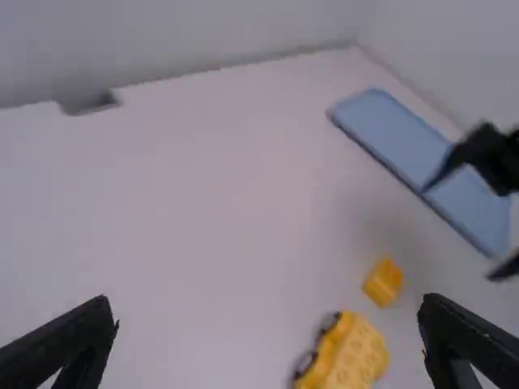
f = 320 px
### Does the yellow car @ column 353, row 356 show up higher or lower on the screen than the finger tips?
lower

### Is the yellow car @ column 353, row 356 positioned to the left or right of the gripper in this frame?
right

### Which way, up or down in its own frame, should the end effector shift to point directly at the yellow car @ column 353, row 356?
down

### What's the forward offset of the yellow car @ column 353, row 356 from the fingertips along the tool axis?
102 mm

